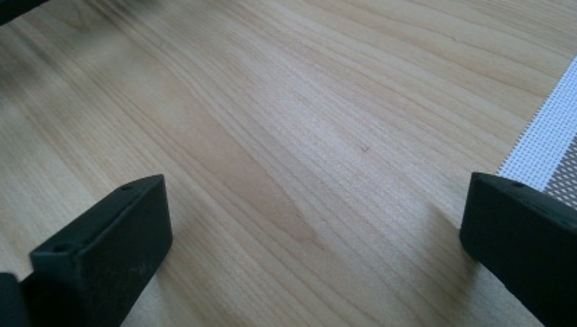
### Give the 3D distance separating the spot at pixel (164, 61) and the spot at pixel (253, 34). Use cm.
4.1 centimeters

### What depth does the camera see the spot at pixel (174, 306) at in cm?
8.7 centimeters

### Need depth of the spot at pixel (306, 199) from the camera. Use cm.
10.1 centimeters

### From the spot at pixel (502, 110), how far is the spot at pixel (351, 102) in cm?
6.0 centimeters

